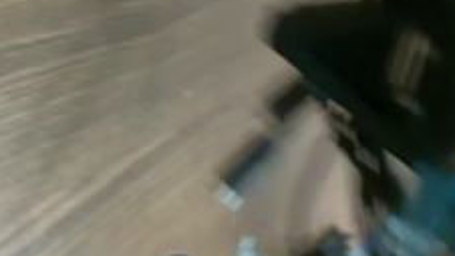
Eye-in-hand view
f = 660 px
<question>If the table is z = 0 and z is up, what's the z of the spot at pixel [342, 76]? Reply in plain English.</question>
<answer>It's 15.7 centimetres up.</answer>
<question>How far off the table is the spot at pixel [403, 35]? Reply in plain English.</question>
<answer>Its height is 17.5 centimetres.</answer>
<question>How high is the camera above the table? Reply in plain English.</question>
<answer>The camera is at 26.7 centimetres.</answer>
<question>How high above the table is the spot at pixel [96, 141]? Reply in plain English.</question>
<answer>It's 0.0 centimetres up.</answer>
